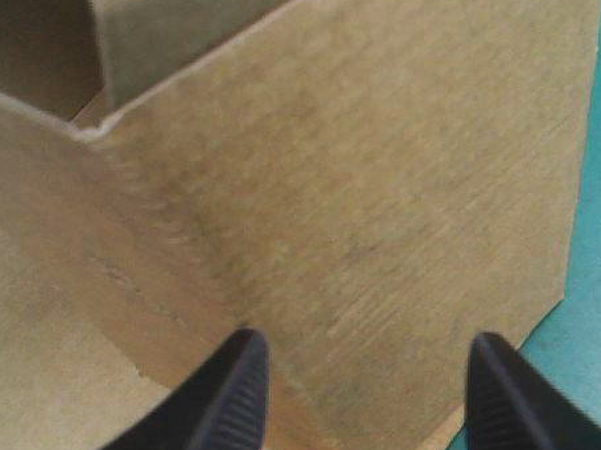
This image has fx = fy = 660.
### left or right of the gripper, the box seen at column 296, row 128? Use a full sentence.
To reach the box seen at column 296, row 128, the hand has to go left.

### In the camera's picture, would you move the gripper up or down to point at the box seen at column 296, row 128? Use a full sentence.
Going by the hand-eye camera, the hand must shift toward the box seen at column 296, row 128 up.

### What's the range from the camera to the box seen at column 296, row 128? Use a full sentence.
The box seen at column 296, row 128 sits 105 millimetres from the camera.

